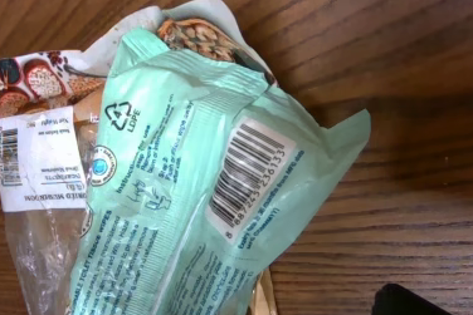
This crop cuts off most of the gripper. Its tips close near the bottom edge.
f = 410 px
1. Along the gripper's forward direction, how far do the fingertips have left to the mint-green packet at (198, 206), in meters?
0.027 meters
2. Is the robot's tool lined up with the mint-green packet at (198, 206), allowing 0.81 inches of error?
Yes
